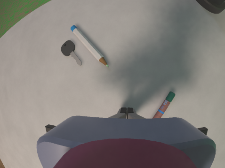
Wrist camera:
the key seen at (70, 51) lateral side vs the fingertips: left
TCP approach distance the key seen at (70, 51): 0.7cm
